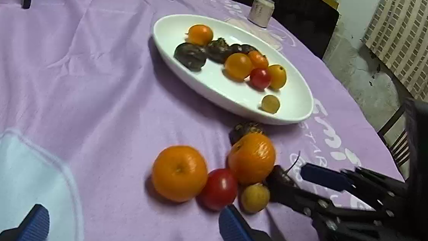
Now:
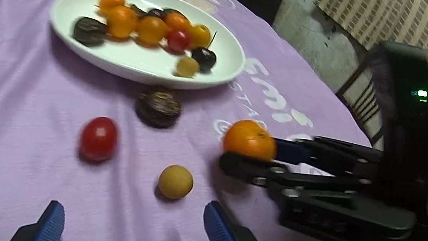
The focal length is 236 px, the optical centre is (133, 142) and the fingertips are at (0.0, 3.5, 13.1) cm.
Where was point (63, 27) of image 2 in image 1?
[169, 52]
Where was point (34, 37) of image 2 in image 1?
[137, 56]
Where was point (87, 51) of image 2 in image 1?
[194, 78]
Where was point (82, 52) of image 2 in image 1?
[187, 78]
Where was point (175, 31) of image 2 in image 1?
[258, 69]
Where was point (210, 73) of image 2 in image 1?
[288, 112]
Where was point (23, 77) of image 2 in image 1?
[135, 93]
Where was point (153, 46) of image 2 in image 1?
[240, 80]
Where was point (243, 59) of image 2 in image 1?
[312, 101]
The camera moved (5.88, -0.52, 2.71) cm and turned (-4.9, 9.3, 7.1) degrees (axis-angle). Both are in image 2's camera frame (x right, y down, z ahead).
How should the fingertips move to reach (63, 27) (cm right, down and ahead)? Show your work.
Same point in image 1: (169, 52)
Lens distortion: too large to triangulate
Estimated depth ≈ 23.1 cm
Right of the camera ≈ -7.7 cm
Down from the camera ≈ -12.7 cm
Offset = (right, down, depth) - fingertips = (-7.7, -12.7, 23.1) - (0.0, 3.5, 13.1) = (-7.7, -16.2, 10.0) cm
Between the fingers? no
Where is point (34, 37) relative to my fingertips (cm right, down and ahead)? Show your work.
Same point in image 1: (137, 56)
Lens distortion: too large to triangulate
Estimated depth ≈ 23.8 cm
Right of the camera ≈ -11.5 cm
Down from the camera ≈ -12.2 cm
Offset = (right, down, depth) - fingertips = (-11.5, -12.2, 23.8) - (0.0, 3.5, 13.1) = (-11.5, -15.7, 10.7) cm
Between the fingers? no
